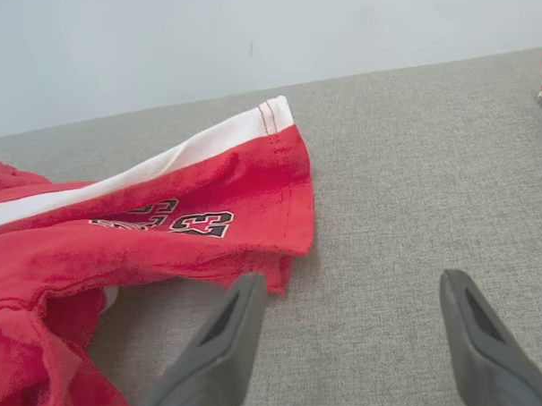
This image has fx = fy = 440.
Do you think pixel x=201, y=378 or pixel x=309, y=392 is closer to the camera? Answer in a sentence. That's pixel x=201, y=378.
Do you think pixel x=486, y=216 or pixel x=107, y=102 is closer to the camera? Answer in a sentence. That's pixel x=486, y=216.
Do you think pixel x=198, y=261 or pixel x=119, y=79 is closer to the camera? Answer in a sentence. That's pixel x=198, y=261.
